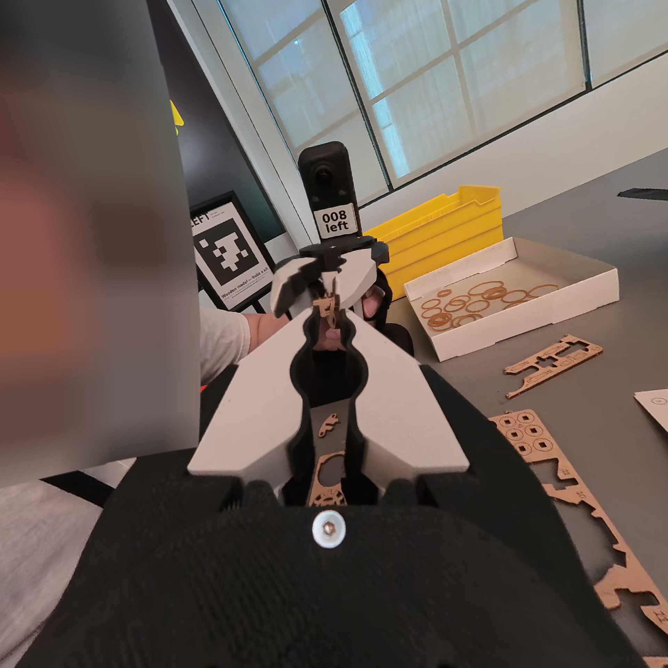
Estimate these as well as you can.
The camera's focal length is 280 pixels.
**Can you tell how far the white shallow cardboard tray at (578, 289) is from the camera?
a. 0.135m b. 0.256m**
b. 0.256m

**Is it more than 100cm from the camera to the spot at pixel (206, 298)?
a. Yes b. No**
a. Yes

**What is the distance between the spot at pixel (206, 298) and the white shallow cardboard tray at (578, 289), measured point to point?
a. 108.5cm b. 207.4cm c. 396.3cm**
b. 207.4cm

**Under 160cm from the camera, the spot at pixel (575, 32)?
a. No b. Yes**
a. No

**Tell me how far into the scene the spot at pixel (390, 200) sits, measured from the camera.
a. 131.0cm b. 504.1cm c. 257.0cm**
c. 257.0cm

